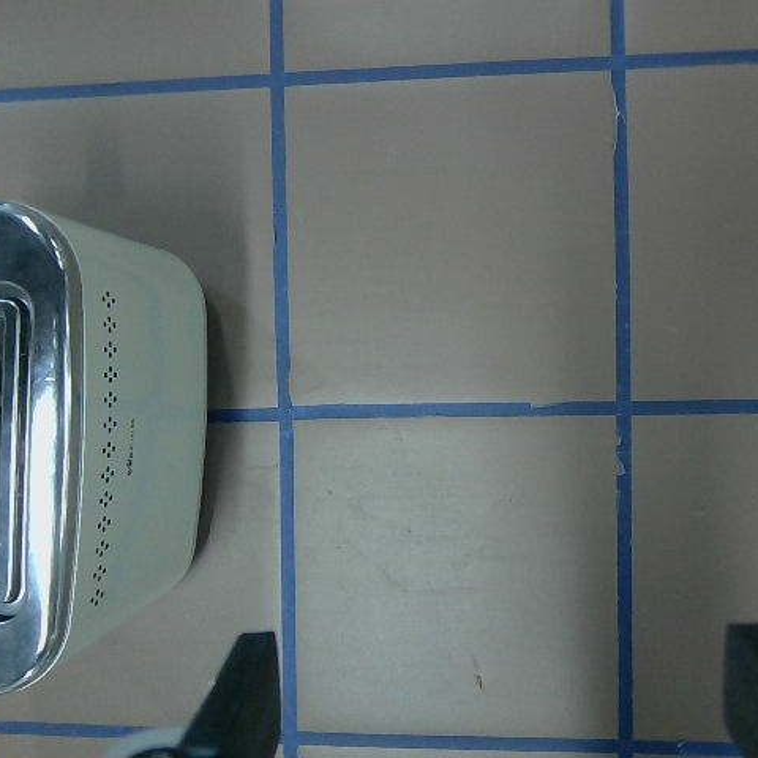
[request] Sideways distance, fingertips to the cream toaster near column 41, row 491?
[reply] About 21.0 cm left.
[request] Still short of the cream toaster near column 41, row 491 after the jaws advance 10 cm straight ahead?
[reply] yes
